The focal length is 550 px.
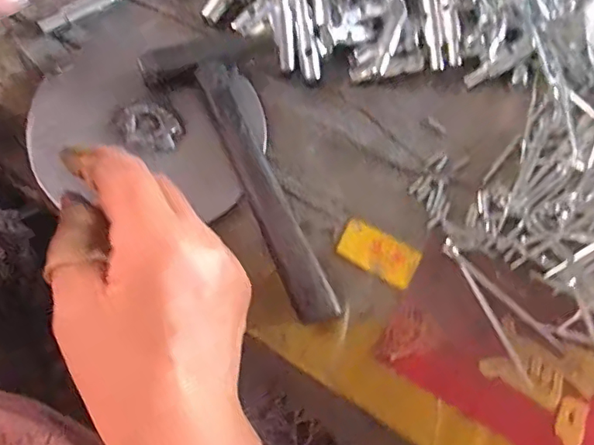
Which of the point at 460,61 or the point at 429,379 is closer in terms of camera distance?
the point at 429,379

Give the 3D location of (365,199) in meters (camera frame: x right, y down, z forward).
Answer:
(0.041, -0.014, 0.324)

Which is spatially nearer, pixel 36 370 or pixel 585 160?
pixel 585 160

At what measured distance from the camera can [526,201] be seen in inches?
13.09

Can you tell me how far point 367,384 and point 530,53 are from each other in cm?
24.6

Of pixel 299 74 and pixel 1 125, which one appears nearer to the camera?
pixel 1 125

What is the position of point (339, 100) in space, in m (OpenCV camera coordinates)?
(0.026, -0.076, 0.341)

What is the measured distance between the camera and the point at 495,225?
0.327 metres

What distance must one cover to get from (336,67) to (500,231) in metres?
0.142

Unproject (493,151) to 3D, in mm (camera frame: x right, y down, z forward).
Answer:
(125, -45, 347)

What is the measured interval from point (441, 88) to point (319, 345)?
18.7cm

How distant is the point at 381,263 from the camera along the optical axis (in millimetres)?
310

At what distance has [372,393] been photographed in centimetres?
28.2

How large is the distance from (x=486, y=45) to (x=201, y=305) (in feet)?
0.846

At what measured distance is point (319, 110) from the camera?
336 mm

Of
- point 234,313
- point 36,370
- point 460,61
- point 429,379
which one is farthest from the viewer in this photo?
point 36,370

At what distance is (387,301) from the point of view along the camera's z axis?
0.302 metres

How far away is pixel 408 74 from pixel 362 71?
0.031 meters

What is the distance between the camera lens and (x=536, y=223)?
0.327 m

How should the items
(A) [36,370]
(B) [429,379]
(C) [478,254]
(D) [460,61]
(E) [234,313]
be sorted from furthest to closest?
(A) [36,370], (D) [460,61], (C) [478,254], (B) [429,379], (E) [234,313]

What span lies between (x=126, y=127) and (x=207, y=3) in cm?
10.4

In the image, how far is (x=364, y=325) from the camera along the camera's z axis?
0.963 feet

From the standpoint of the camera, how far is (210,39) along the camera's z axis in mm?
332
